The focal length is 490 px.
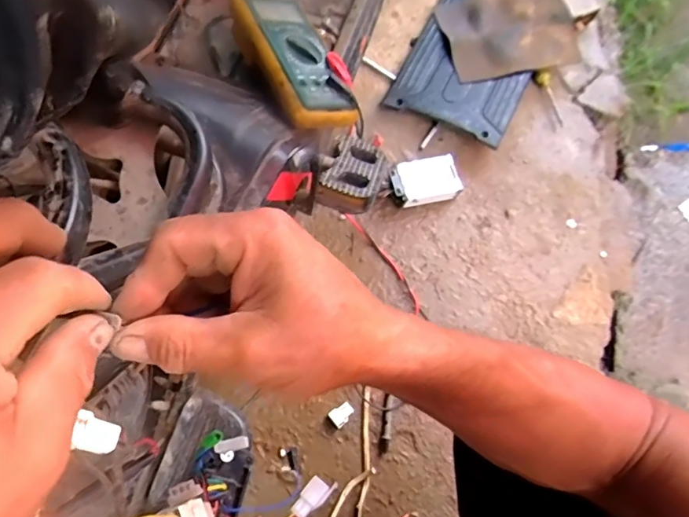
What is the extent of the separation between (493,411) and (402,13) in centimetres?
97.0

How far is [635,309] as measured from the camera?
1.041 metres

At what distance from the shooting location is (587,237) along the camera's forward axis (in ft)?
2.903

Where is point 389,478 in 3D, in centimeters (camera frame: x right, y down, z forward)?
(6.7, 33.2, 73.0)

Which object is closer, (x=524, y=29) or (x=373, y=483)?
(x=373, y=483)

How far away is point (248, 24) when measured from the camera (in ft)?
1.808

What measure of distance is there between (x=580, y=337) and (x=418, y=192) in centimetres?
36.2

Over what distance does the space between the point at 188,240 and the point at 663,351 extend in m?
1.099

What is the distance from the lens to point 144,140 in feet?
1.197

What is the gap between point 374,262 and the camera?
2.708 feet

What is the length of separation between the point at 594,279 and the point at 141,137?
0.778m

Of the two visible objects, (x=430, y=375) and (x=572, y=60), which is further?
(x=572, y=60)

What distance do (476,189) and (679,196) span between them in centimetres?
52.4

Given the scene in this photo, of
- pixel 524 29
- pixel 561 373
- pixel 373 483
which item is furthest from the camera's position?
pixel 524 29

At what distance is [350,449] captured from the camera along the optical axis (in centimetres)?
73.8

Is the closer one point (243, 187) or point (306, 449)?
point (243, 187)

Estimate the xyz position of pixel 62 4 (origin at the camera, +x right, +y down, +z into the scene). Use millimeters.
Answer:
(-66, -60, 115)

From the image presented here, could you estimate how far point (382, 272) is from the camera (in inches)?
32.31

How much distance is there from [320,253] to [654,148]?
123.9 centimetres

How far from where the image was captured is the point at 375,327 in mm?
228

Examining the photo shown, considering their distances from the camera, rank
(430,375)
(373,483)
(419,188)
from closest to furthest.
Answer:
(430,375), (373,483), (419,188)

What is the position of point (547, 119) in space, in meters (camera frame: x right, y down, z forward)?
(0.392, -0.269, 0.969)

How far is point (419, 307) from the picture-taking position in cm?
80.3
